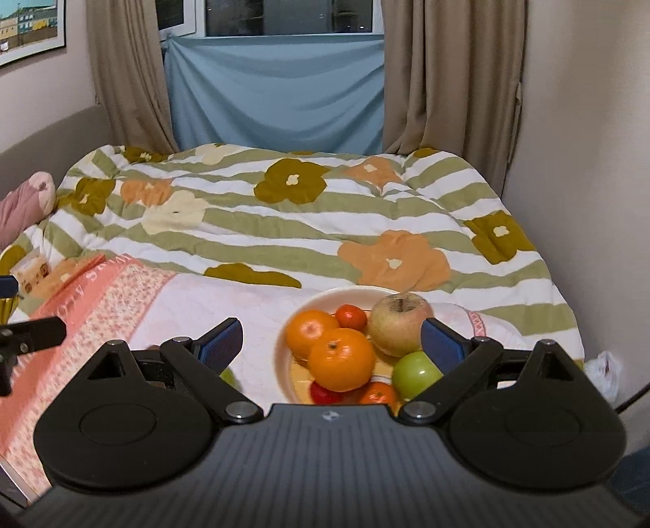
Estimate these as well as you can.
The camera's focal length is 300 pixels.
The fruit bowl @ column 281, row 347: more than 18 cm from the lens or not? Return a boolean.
True
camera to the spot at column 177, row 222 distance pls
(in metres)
0.857
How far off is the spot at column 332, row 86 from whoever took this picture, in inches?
51.2
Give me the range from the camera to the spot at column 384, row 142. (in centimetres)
131.8
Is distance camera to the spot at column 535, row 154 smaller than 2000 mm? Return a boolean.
True
